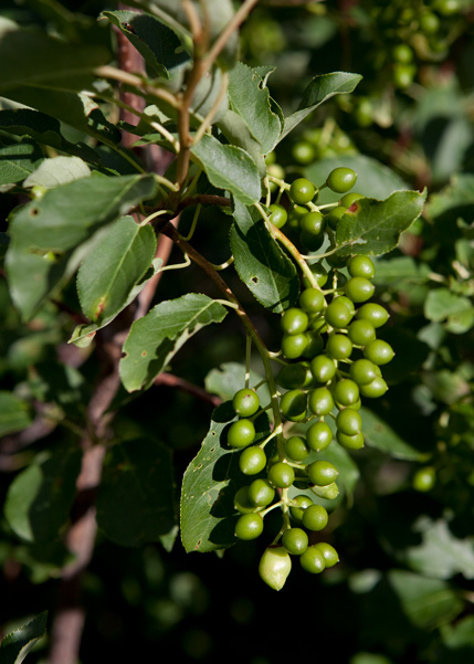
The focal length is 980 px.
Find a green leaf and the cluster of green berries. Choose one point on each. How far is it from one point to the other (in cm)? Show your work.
Green leaf: pixel (213, 486), depth ≈ 27.7 cm
Cluster of green berries: pixel (313, 403), depth ≈ 26.0 cm
Offset in the image plane ≈ 3.7 cm
Depth offset = 27.7 - 26.0 = 1.7 cm
Distance = √(offset in the image plane² + depth offset²) = √(3.7² + 1.7²) = 4.1 cm
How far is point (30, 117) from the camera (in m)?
0.295
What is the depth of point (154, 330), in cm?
26.9
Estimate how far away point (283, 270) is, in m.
0.279
